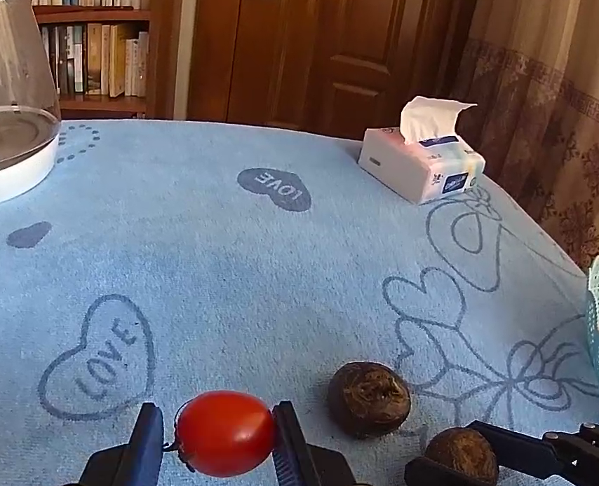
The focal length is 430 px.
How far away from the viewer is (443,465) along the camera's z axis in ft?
0.521

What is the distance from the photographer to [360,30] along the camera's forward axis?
1212 millimetres

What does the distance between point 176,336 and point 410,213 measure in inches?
10.61

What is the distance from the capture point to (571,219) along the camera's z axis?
0.921 m

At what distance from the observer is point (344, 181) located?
434 mm

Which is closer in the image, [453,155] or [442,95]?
[453,155]

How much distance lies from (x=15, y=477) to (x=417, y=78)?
1.409m

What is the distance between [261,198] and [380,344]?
17.1 cm

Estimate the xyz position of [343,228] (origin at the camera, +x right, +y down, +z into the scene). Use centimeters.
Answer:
(3.6, -1.2, 35.4)

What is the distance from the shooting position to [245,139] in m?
0.466

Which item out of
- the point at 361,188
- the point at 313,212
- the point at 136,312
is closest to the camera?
the point at 136,312

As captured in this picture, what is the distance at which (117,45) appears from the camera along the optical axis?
1.013 m

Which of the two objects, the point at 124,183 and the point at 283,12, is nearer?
the point at 124,183

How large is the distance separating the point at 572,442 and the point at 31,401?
0.864 feet

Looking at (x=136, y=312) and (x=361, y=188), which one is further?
(x=361, y=188)

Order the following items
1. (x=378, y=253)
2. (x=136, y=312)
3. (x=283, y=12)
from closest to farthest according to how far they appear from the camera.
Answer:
(x=136, y=312) → (x=378, y=253) → (x=283, y=12)

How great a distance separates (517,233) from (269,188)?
0.925 feet

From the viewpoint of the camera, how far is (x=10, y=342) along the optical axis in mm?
186

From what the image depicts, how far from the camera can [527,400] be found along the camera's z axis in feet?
0.806

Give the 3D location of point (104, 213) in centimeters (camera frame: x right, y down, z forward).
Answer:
(-14.4, -2.5, 29.9)

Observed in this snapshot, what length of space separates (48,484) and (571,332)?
0.397 m

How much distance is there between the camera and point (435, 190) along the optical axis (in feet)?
1.430

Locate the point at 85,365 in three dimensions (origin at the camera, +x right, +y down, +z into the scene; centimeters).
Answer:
(-10.6, 6.0, 19.1)
